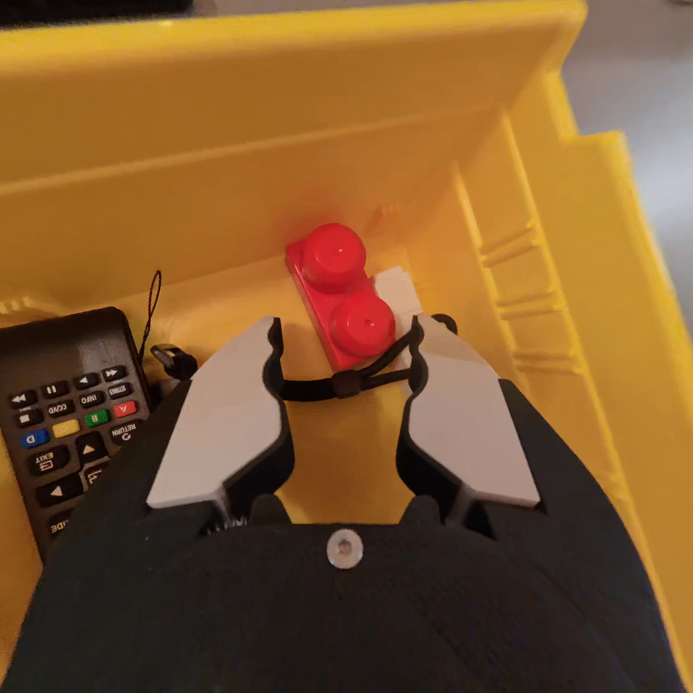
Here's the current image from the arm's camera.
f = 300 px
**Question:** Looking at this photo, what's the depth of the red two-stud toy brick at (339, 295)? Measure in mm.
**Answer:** 140 mm

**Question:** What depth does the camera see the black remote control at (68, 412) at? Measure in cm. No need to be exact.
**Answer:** 11 cm

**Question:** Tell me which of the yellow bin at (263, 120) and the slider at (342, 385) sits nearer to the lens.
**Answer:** the yellow bin

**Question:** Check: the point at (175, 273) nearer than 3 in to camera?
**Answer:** no

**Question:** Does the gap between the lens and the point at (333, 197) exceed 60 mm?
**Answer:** yes

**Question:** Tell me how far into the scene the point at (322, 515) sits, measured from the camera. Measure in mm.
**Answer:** 153 mm

